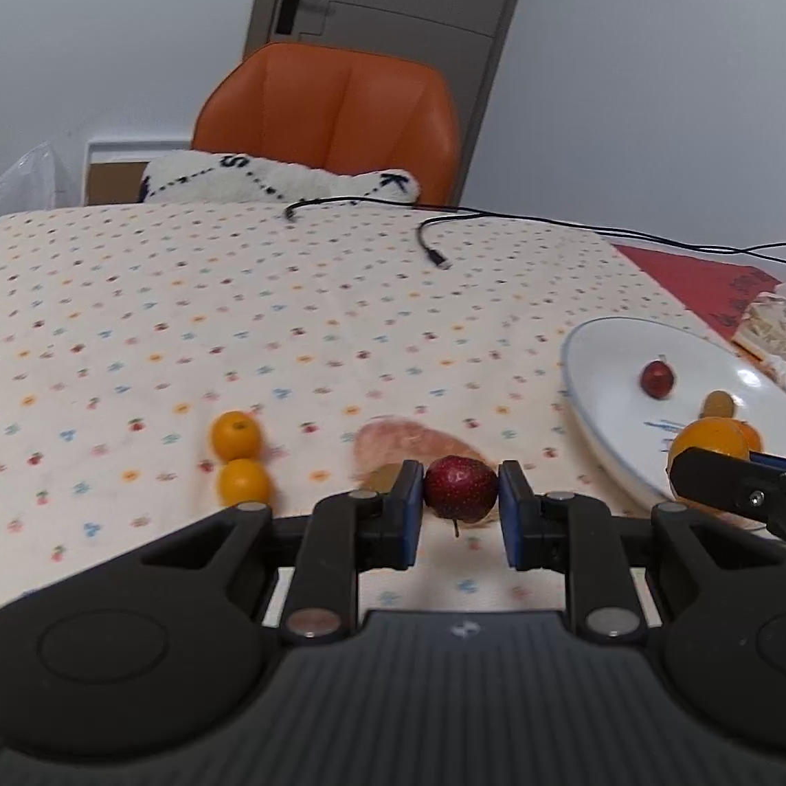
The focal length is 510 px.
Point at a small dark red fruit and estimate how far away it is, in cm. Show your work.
Pixel: (459, 486)
Edges: (454, 519), (467, 457)
Span in pixels = sqrt((467 - 454)^2 + (519 - 457)^2) = 63 px
Real span ≈ 1.9 cm
Distance = focal length * real span / span in pixels = 510 * 1.9 / 63 = 15.4 cm
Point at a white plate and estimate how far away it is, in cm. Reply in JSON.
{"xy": [631, 431], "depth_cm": 30.5}
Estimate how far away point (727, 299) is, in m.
0.623
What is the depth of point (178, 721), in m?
0.038
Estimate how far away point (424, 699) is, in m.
0.047
